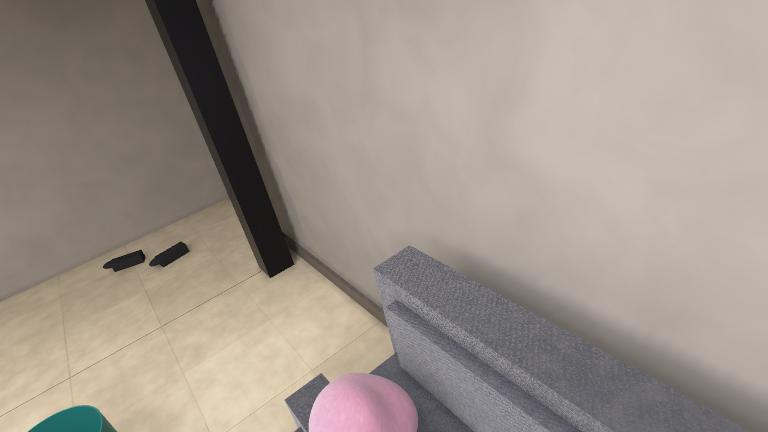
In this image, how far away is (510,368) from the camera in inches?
44.16

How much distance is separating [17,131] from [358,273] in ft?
10.407

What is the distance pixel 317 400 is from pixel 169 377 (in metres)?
1.902

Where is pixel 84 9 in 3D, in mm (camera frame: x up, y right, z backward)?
(1723, -2499, -3573)

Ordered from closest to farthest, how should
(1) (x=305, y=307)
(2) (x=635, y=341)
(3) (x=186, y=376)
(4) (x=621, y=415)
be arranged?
1. (4) (x=621, y=415)
2. (2) (x=635, y=341)
3. (3) (x=186, y=376)
4. (1) (x=305, y=307)

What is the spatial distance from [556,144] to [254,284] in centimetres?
273.5

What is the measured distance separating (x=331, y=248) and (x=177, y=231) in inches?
88.50

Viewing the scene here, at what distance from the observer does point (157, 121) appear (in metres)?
4.157

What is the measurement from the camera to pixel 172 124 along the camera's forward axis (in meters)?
4.246

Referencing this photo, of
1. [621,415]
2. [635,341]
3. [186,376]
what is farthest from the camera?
[186,376]

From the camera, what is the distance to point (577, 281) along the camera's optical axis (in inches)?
51.29

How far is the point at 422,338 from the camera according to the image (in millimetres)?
1357

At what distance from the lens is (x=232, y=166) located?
2.903 metres

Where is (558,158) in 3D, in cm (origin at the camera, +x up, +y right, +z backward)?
(15.5, 47.1, -115.6)

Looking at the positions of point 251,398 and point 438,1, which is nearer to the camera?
point 438,1

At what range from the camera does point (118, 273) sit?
3869 millimetres

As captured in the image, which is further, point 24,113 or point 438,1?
point 24,113

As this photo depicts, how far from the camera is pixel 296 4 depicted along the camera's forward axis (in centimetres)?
185.7

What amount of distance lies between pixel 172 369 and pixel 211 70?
189.5 cm

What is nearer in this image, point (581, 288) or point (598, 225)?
point (598, 225)

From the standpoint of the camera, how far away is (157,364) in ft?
9.136

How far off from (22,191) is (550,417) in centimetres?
446.3

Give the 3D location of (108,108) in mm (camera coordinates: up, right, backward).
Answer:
(975, -2500, -3885)
